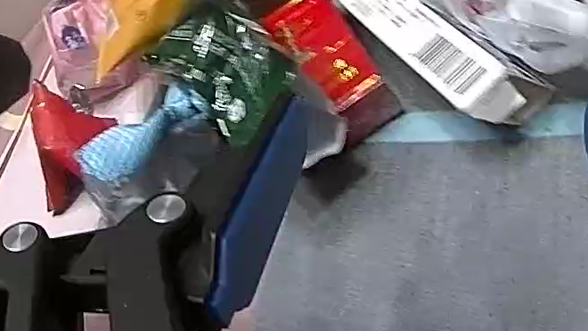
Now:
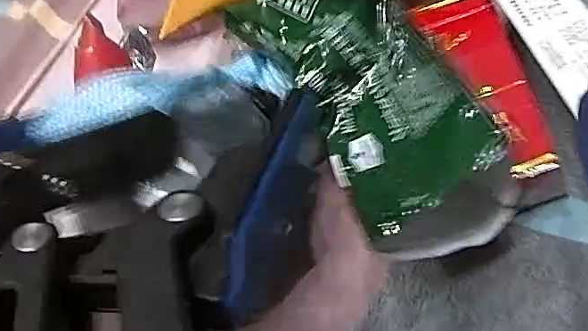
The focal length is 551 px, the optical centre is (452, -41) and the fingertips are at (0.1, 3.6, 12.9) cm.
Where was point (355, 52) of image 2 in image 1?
[220, 46]
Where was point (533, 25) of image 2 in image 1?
out of view
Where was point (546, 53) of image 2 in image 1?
[356, 7]
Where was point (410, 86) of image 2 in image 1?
[258, 58]
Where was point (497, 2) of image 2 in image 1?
out of view
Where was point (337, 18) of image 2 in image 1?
[205, 28]
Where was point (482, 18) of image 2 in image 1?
[321, 5]
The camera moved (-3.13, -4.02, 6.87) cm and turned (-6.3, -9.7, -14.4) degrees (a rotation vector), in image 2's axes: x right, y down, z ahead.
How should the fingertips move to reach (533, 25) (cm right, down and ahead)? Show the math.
Same point in image 1: out of view, so can't triangulate
Estimated depth ≈ 18.1 cm
Right of the camera = (x - centre x) × depth / focal length = (533 - 452) × 18.1 / 551 = 2.7 cm
Down from the camera = (y - centre y) × depth / focal length = (25 - (-41)) × 18.1 / 551 = 2.2 cm
Offset = (right, down, depth) - fingertips = (2.7, 2.2, 18.1) - (0.1, 3.6, 12.9) = (2.6, -1.4, 5.2) cm
Is that point where the fingertips would close? no
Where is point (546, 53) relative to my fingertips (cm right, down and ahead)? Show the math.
Same point in image 1: (356, 7)
Lens distortion: small
Without the rotation = (356, 7) rotated by (6.3, 9.7, 14.4) degrees = (448, -67)
Parallax in y = -67 - 53 = -120 px
Pixels from centre = -67 - (-41) = -26 px
Depth = (focal length × move down - pixels from centre × move ahead) / parallax = (551 × (-4.02) - (-26) × 6.87) / (-120) = (-2215.02 - (-178.62)) / (-120) = -2036.4 / (-120) = 17.0 cm
Right of the camera = (x - centre x) × depth / focal length = (546 - 452) × 17.0 / 551 = 2.9 cm
Down from the camera = (y - centre y) × depth / focal length = (53 - (-41)) × 17.0 / 551 = 2.9 cm
Offset = (right, down, depth) - fingertips = (2.9, 2.9, 17.0) - (0.1, 3.6, 12.9) = (2.8, -0.7, 4.1) cm
Is that point where the fingertips would close? no
